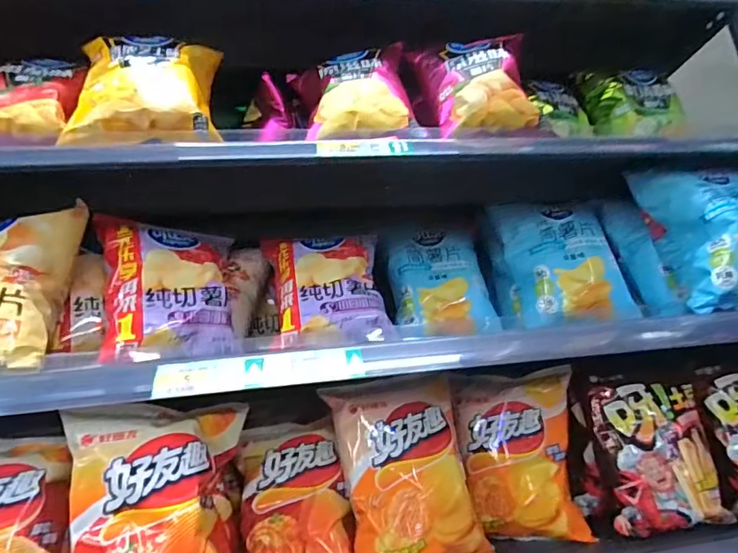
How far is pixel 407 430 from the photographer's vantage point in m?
0.564

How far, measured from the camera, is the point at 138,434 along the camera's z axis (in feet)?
1.515

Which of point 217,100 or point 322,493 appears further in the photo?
point 217,100

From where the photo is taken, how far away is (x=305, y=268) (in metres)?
0.624

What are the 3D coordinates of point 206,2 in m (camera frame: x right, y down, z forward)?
(-0.216, -0.366, 0.653)

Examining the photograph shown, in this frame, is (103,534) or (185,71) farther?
(185,71)

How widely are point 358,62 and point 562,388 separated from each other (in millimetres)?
499

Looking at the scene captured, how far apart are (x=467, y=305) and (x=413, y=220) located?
0.218 meters

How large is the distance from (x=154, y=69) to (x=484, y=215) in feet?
1.690

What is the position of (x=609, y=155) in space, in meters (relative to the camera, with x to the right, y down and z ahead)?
(0.352, -0.177, 0.717)

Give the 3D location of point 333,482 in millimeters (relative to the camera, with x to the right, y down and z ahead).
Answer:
(-42, 243, 579)

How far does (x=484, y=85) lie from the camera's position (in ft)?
1.933

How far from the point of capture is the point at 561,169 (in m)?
0.744

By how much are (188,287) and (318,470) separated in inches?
10.30

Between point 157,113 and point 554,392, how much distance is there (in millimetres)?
586

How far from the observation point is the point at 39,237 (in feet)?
1.685

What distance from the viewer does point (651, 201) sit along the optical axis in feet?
2.170

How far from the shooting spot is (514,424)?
0.633 meters

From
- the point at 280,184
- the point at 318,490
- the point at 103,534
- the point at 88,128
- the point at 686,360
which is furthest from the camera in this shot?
the point at 280,184

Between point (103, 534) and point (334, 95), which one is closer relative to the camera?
point (103, 534)

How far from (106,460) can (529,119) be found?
585mm

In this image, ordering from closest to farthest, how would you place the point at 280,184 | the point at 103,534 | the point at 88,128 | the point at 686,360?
the point at 103,534 → the point at 88,128 → the point at 686,360 → the point at 280,184

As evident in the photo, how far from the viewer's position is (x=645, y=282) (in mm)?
700
